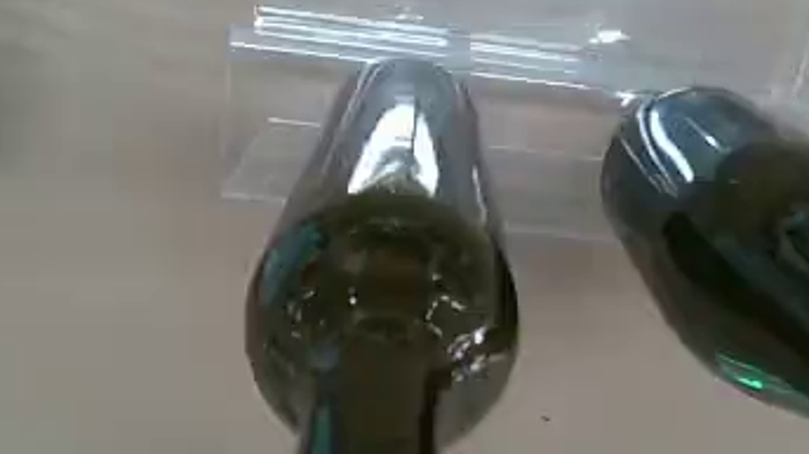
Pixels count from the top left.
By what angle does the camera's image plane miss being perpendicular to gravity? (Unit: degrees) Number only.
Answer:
18
